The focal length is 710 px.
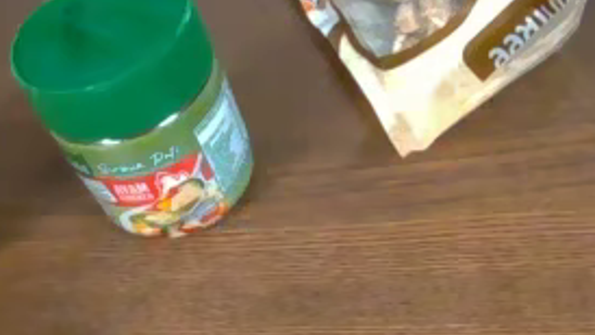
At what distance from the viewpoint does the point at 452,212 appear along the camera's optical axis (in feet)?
0.869

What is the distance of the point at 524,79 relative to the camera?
11.88 inches

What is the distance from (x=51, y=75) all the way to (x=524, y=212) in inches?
6.80

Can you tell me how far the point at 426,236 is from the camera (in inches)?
10.27

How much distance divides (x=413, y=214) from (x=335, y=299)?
46 mm

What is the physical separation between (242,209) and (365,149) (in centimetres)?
5.7

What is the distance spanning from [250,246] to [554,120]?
0.433 ft

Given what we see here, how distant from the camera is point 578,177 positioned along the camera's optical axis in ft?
0.861

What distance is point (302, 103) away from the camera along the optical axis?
0.322m

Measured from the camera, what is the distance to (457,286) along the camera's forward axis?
9.62 inches

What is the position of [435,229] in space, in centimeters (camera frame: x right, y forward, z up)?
(5.2, 26.1, -2.3)

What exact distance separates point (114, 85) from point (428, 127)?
0.408 ft

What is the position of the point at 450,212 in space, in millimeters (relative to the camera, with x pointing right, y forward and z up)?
(58, 265, -17)

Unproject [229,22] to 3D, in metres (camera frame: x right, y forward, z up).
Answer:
(-0.035, 0.374, 0.075)

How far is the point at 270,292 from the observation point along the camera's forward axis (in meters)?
0.259

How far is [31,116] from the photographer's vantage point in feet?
1.179

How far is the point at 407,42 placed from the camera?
0.978ft

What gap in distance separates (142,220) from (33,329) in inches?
2.33
